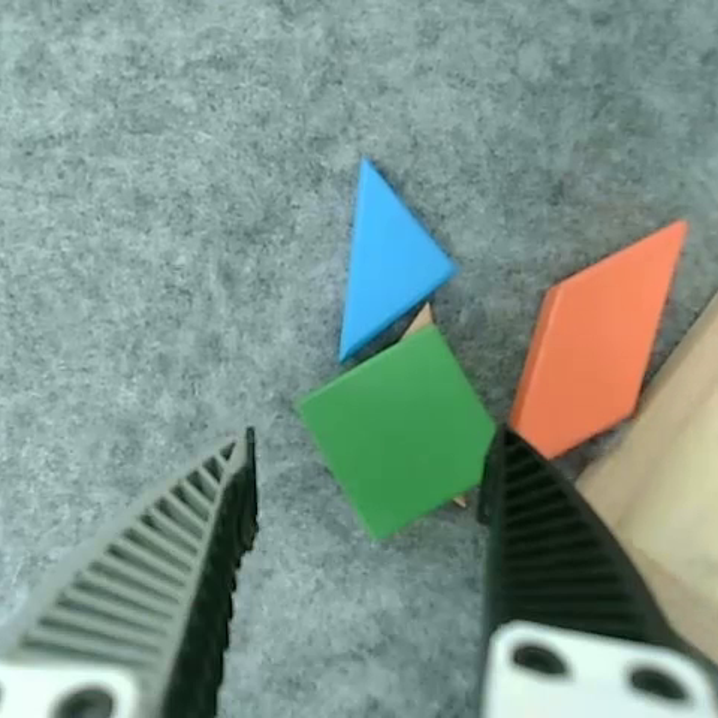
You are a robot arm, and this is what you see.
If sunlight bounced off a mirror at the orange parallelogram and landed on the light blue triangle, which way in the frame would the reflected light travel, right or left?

left

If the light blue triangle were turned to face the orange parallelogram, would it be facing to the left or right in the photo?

right

